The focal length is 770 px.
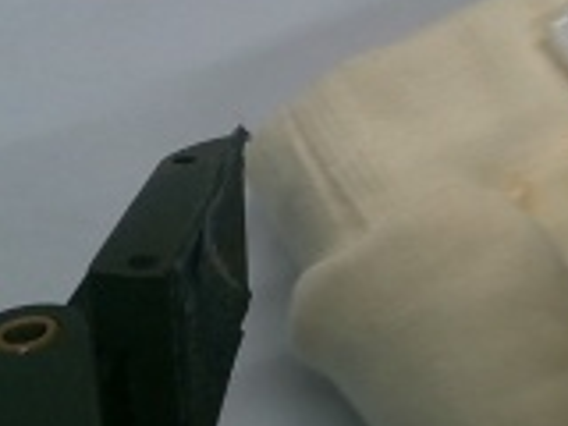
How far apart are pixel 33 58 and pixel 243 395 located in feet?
0.262

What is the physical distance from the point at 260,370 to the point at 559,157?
70 millimetres

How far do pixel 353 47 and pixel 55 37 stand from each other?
6.3 cm

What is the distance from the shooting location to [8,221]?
0.480ft

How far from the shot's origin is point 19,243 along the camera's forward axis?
145 mm

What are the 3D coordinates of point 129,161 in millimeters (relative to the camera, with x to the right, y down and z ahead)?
(-30, -10, 154)

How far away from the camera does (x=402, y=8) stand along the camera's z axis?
17.7 centimetres

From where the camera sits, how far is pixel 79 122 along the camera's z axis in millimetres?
156

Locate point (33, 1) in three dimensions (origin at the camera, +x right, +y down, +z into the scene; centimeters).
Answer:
(-5.2, -4.4, 16.5)

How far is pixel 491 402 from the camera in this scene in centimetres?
10.6

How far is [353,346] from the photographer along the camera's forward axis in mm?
114

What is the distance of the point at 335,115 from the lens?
0.135 metres

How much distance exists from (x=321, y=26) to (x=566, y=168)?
6.3 cm

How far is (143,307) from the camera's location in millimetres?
74

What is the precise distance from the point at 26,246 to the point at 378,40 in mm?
86

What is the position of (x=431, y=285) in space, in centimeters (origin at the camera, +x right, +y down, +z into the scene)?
(2.2, 1.1, 11.3)

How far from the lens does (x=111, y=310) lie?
75mm
